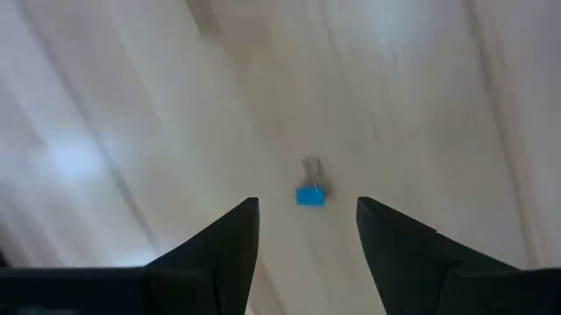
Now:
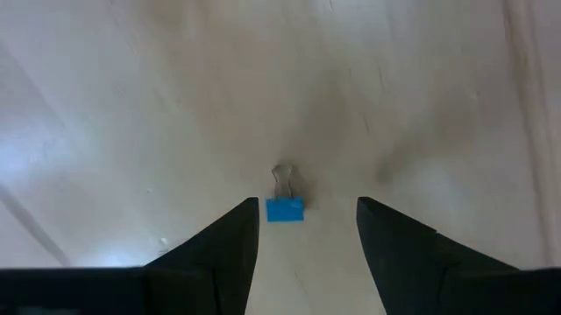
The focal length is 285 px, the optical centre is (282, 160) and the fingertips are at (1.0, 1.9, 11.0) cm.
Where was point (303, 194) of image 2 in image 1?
[324, 185]
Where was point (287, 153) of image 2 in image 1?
[312, 151]
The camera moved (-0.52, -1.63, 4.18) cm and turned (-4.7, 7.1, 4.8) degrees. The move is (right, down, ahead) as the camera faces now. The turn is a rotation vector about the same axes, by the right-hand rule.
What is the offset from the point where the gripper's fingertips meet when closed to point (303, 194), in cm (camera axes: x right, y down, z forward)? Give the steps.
Same point in image 1: (324, 185)
Lens distortion: small
Corrected for the turn = (324, 185) rotated by (4.7, -7.1, -4.8) degrees = (289, 159)
Disparity in y = 159 - 194 = -35 px
Pixels from centre = 159 - 160 = -1 px
Depth = (focal length * move down - pixels from centre * move ahead) / disparity = (285 * (-1.63) - (-1) * 4.18) / (-35) = (-464.55 - (-4.18)) / (-35) = -460.37 / (-35) = 13.2 cm
Right of the camera = (x - centre x) * depth / focal length = (303 - 282) * 13.2 / 285 = 1.0 cm
Down from the camera = (y - centre y) * depth / focal length = (194 - 160) * 13.2 / 285 = 1.6 cm
Offset = (right, down, depth) - fingertips = (1.0, 1.6, 13.2) - (1.0, 1.9, 11.0) = (0.0, -0.3, 2.2) cm
Between the fingers? no
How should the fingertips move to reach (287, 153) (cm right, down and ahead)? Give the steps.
Same point in image 1: (312, 151)
Lens distortion: small
Corrected for the turn = (312, 151) rotated by (4.7, -7.1, -4.8) degrees = (275, 127)
Disparity in y = 127 - 153 = -26 px
Pixels from centre = 127 - 160 = -33 px
Depth = (focal length * move down - pixels from centre * move ahead) / disparity = (285 * (-1.63) - (-33) * 4.18) / (-26) = (-464.55 - (-137.94)) / (-26) = -326.61 / (-26) = 12.6 cm
Right of the camera = (x - centre x) * depth / focal length = (287 - 282) * 12.6 / 285 = 0.2 cm
Down from the camera = (y - centre y) * depth / focal length = (153 - 160) * 12.6 / 285 = -0.3 cm
Offset = (right, down, depth) - fingertips = (0.2, -0.3, 12.6) - (1.0, 1.9, 11.0) = (-0.8, -2.2, 1.6) cm
Between the fingers? no
